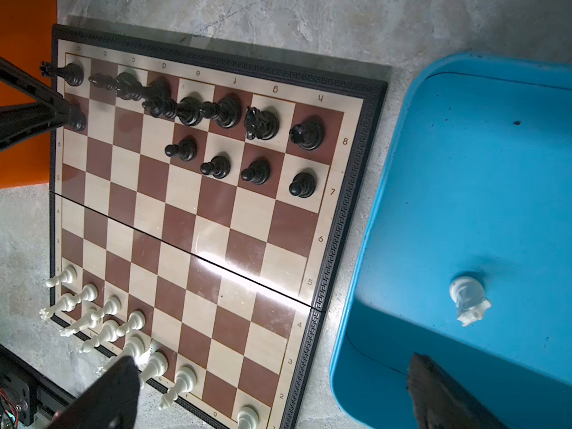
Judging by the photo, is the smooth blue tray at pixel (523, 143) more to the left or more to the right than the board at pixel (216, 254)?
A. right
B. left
A. right
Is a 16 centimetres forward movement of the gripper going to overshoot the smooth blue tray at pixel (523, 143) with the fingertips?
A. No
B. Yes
B. Yes
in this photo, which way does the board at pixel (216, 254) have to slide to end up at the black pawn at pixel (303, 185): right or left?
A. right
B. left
A. right
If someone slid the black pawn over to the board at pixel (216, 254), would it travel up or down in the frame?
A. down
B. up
A. down
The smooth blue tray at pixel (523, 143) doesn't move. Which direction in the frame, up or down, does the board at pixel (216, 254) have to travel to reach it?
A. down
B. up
B. up
